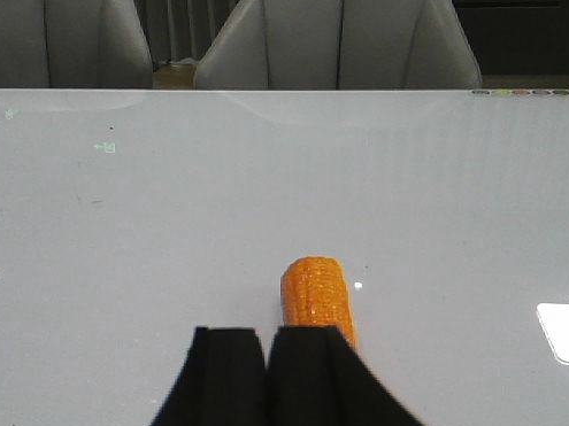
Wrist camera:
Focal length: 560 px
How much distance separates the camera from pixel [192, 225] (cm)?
51.3 cm
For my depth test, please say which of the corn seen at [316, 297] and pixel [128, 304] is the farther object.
pixel [128, 304]
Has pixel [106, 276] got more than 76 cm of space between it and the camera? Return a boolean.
false
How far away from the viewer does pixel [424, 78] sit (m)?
0.940 m
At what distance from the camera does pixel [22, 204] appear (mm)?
550 mm
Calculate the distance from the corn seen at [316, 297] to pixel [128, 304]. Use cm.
14.9 cm
